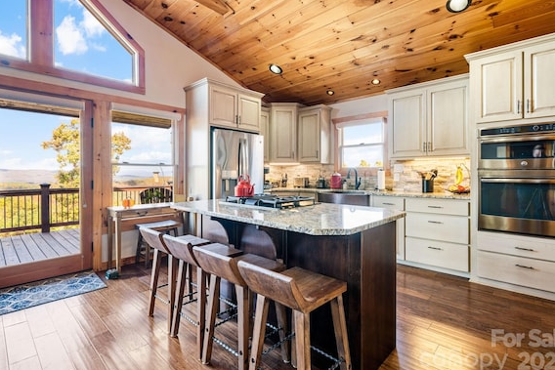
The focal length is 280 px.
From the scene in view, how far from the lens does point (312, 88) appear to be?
15.4ft

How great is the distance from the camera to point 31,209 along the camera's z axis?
323 centimetres

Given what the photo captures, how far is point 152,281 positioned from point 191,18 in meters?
3.27

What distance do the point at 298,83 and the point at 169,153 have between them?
232cm

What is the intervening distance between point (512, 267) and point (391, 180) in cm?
191

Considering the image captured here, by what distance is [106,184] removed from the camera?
3.59m

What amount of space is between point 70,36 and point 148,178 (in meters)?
1.89

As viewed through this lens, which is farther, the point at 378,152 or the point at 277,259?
the point at 378,152

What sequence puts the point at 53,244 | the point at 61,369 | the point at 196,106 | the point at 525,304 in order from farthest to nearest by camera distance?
1. the point at 196,106
2. the point at 53,244
3. the point at 525,304
4. the point at 61,369

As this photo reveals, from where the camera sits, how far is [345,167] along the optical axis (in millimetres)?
5001

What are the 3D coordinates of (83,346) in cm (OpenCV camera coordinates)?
(-135, 112, 202)

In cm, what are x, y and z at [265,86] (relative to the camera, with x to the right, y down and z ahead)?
(-21, -172, 489)

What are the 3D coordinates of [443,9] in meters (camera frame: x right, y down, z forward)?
(1.65, -1.75, 2.78)

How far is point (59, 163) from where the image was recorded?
3.35 m

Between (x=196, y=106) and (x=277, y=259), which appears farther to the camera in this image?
(x=196, y=106)

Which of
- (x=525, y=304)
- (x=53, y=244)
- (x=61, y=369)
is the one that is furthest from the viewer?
(x=53, y=244)

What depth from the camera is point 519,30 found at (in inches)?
114

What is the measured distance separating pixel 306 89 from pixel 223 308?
12.0ft

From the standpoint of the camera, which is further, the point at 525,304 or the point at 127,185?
the point at 127,185

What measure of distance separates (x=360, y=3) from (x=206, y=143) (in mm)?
2455

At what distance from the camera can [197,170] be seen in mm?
4070

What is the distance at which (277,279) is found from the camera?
49.4 inches

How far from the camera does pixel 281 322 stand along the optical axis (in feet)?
6.07
